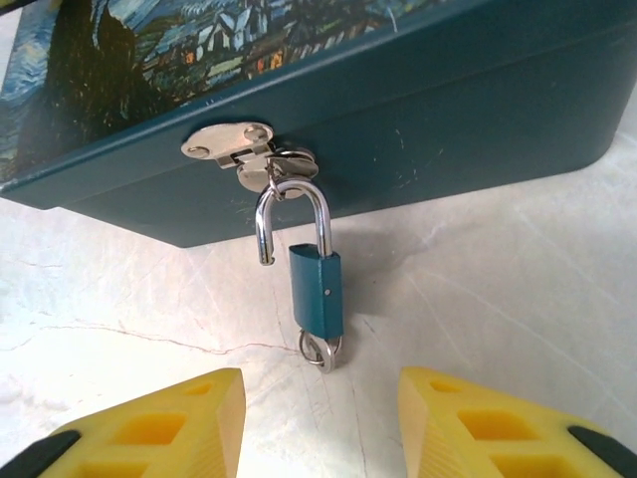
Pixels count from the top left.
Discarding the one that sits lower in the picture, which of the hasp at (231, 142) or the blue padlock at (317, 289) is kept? the hasp
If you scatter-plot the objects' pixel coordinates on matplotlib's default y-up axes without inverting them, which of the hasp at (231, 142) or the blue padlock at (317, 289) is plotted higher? the blue padlock
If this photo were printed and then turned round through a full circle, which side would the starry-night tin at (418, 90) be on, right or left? right
